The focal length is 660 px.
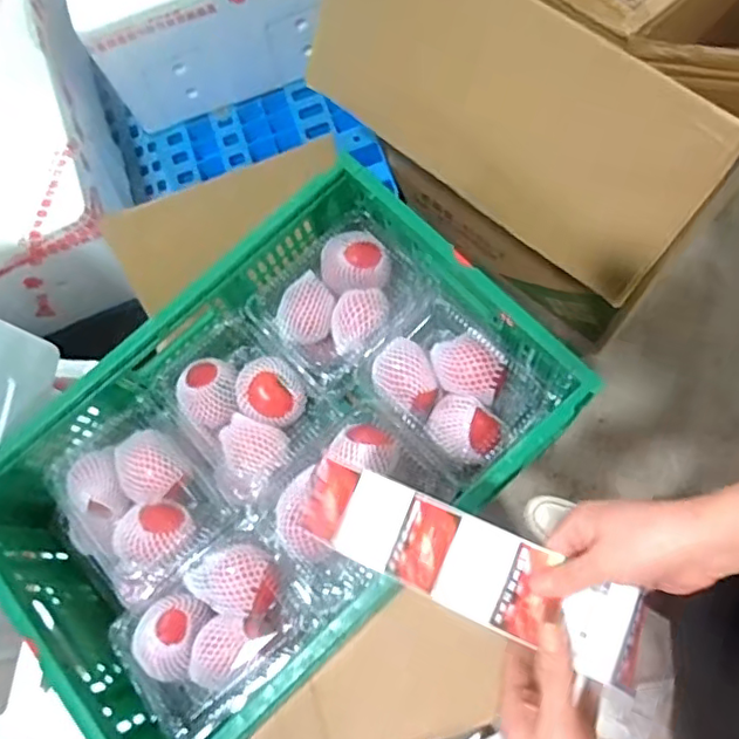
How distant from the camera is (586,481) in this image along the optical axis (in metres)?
1.237

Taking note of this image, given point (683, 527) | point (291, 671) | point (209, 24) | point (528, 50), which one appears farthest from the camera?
point (209, 24)

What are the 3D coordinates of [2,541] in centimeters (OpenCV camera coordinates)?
(-40.4, 19.0, 72.2)

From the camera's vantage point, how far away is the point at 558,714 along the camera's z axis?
379mm

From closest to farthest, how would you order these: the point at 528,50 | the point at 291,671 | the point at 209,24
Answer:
the point at 291,671 → the point at 528,50 → the point at 209,24

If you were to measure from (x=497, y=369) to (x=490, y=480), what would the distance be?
0.144 metres

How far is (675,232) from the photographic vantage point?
722 mm

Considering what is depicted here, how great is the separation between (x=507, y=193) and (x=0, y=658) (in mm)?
865

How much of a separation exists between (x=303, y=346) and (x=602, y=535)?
0.459 metres

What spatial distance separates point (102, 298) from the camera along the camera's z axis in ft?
3.926

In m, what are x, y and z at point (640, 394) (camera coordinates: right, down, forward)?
(0.535, 0.049, 1.295)

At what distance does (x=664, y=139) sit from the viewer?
67.0 centimetres

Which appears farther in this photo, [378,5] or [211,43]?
[211,43]

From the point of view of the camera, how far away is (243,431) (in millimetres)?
757

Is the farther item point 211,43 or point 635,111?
point 211,43

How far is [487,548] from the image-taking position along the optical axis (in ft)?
1.518

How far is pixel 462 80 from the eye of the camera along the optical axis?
2.417ft

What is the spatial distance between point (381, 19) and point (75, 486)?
0.675 m

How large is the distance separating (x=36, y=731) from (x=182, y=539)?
29.9cm

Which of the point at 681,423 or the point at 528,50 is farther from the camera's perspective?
the point at 681,423

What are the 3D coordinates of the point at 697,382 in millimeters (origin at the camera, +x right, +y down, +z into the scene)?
(653, 26, 1305)

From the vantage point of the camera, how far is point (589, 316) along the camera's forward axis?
1.226 m

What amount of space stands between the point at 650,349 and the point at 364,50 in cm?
82.2
